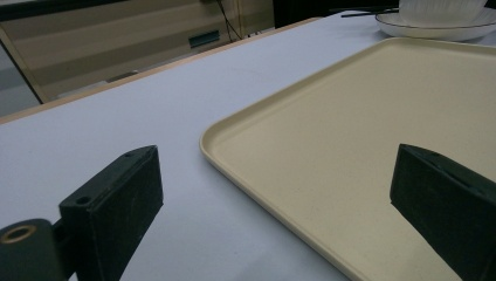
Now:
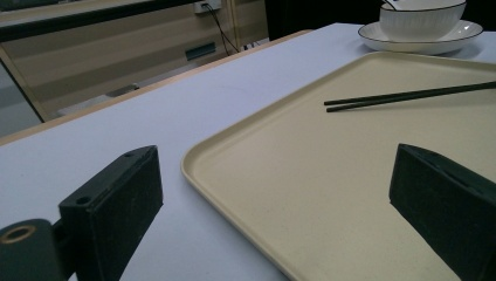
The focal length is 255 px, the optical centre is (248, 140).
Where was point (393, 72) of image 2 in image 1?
[413, 58]
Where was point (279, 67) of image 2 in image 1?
[292, 51]
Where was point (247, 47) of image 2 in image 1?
[250, 36]
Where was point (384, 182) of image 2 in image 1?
hidden
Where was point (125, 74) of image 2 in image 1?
[127, 60]
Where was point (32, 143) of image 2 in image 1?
[38, 121]
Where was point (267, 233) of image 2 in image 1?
[295, 213]
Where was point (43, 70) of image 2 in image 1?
[44, 53]
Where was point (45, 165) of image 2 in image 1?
[53, 143]
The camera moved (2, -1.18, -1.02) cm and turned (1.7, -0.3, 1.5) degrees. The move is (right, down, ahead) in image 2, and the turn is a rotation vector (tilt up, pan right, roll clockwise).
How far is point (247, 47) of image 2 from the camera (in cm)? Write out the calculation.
In image 1: (250, 36)
Lens distortion: small
Corrected for the turn = (250, 36) rotated by (-1.7, 0.3, -1.5) degrees = (249, 45)
Parallax in x = 249 − 247 = 2 px, too small to triangulate
Depth by eye ≈ 168.5 cm
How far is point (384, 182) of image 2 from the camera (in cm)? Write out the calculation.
In image 1: hidden, so can't triangulate
Depth by eye ≈ 19.6 cm
